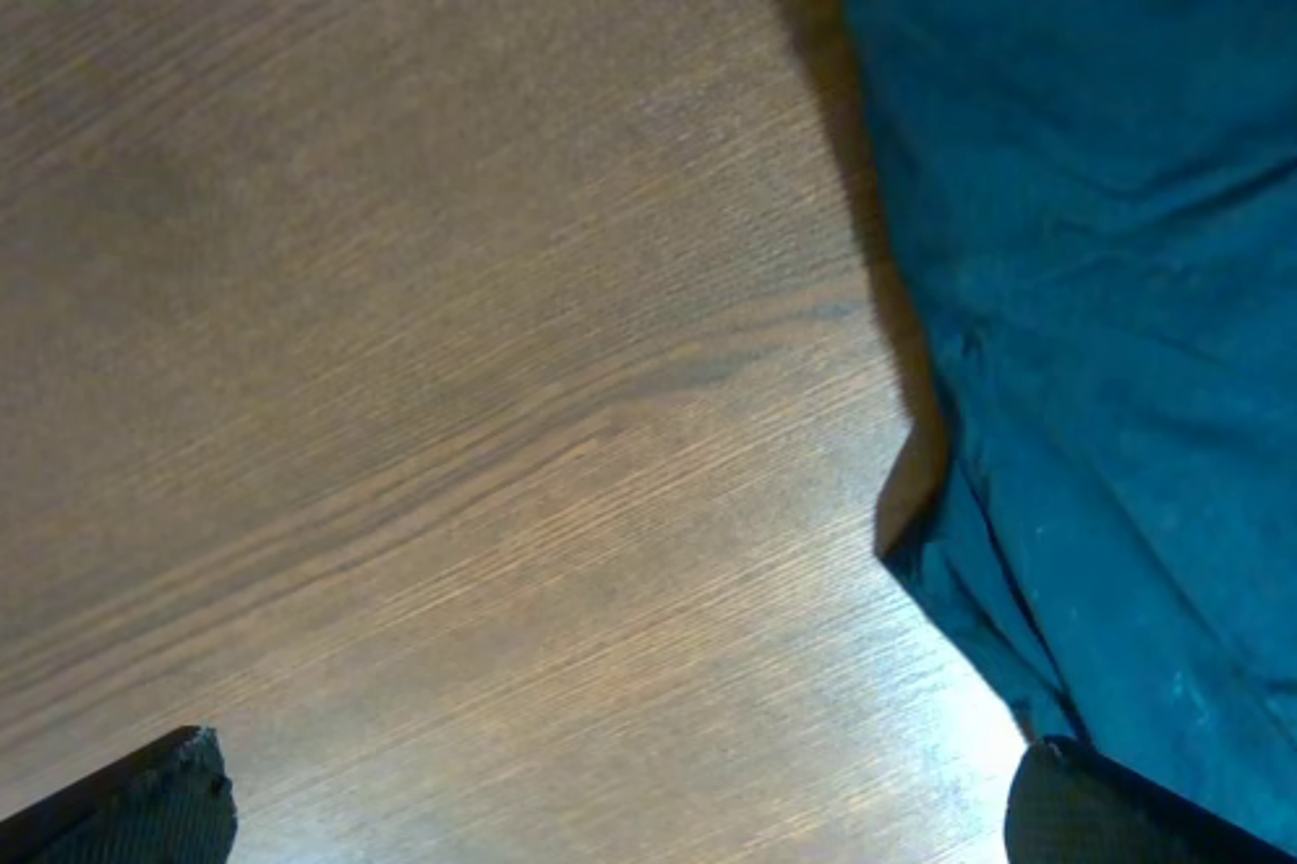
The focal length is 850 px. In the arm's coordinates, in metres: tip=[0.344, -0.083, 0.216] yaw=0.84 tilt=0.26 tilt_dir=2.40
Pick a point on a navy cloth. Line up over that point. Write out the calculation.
Navy cloth: at (1167, 165)
Where the gripper would land: (620, 457)
Error right in the picture ≈ 0.172 m
Error up in the picture ≈ 0.100 m
Picture right, in the arm's axes = (cos(yaw), sin(yaw)) = (cos(0.84), sin(0.84)) = (0.667, 0.745)
Picture up, in the arm's axes = (-sin(yaw), cos(yaw)) = (-0.745, 0.667)
Move = error right * picture right + error up * picture up = 0.172 * (0.667, 0.745) + 0.100 * (-0.745, 0.667) = (0.040, 0.195) m
New position = tip + move = (0.344, -0.083) + (0.040, 0.195) = (0.384, 0.112) m
Distance to move = sqrt(0.040^2 + 0.195^2) = 0.199 m
Lined up before the move (within 0.02 m)? 0.199 >= 0.02, so no
